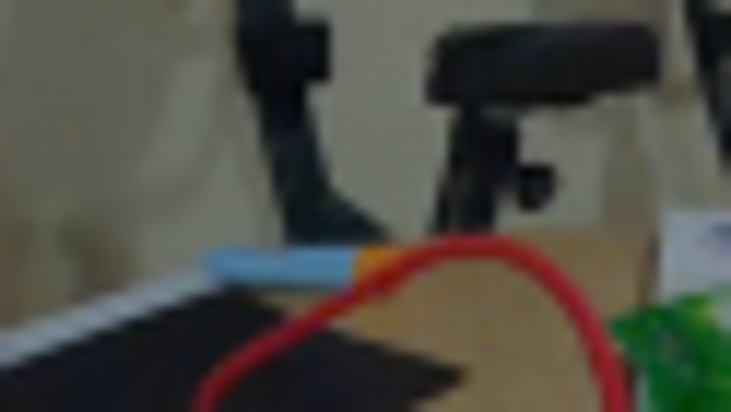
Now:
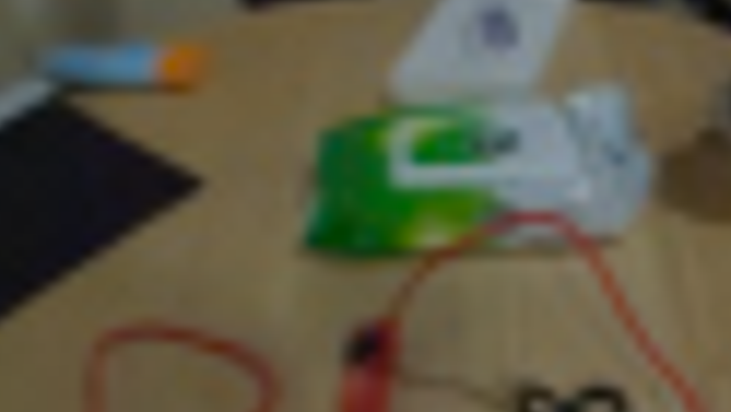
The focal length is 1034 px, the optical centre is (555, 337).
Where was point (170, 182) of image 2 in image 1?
[422, 371]
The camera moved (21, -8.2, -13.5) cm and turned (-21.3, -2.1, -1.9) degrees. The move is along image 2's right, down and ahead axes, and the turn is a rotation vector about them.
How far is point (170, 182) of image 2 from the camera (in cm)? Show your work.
Same point in image 1: (422, 371)
Lens distortion: too large to triangulate
Depth by eye ≈ 65.8 cm
